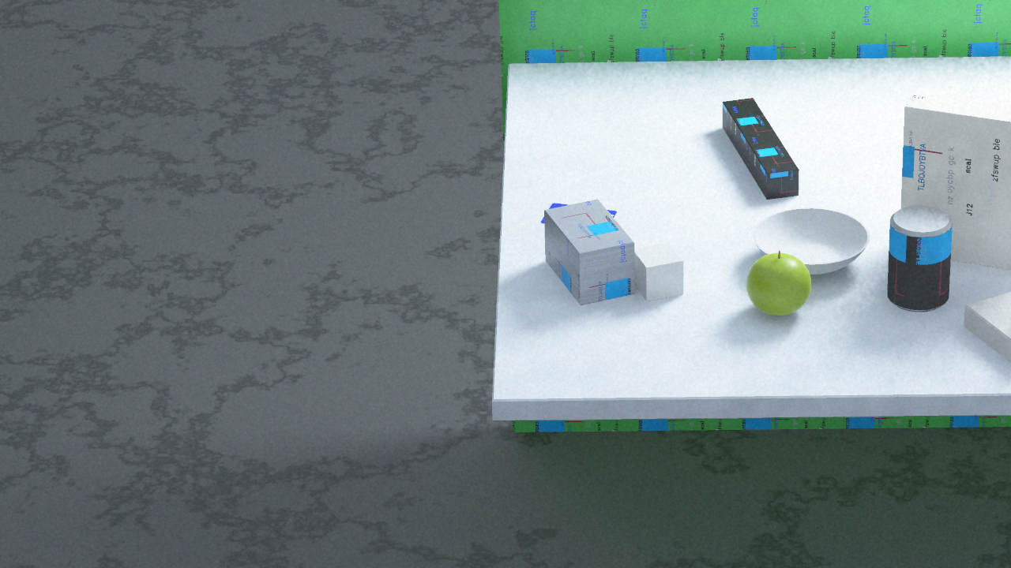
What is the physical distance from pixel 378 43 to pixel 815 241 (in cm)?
204.3

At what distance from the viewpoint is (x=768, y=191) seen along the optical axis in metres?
4.17

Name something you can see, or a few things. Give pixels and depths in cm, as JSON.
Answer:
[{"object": "box", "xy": [760, 148], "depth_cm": 421.1}, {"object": "bowl", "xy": [813, 237], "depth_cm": 407.0}]

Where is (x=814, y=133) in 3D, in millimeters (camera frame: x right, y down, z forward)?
(409, -199, 4326)

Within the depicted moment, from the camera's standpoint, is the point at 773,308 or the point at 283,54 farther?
the point at 283,54

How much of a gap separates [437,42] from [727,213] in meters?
1.91

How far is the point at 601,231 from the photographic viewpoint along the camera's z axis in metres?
3.97

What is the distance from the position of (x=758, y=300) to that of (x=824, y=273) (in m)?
0.13

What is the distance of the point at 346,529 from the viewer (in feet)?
15.19

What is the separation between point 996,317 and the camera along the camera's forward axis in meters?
3.85

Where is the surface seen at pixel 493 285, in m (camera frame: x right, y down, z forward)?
(-0.019, 0.002, 5.211)

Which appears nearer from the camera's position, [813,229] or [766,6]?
[813,229]

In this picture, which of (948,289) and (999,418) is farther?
(999,418)

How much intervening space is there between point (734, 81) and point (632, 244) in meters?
0.59

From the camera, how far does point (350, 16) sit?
6.08 meters

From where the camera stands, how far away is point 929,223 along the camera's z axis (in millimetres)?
3885

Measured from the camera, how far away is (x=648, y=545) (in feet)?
15.01

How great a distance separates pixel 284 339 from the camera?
5.08m
